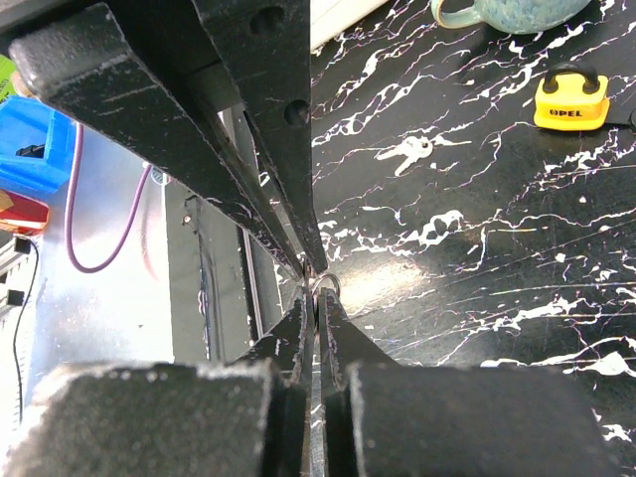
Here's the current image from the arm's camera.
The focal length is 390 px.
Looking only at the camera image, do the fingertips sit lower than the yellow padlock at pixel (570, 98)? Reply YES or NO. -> YES
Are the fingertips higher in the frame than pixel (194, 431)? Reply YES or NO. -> YES
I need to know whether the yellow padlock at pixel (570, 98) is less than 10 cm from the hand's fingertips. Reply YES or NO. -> NO
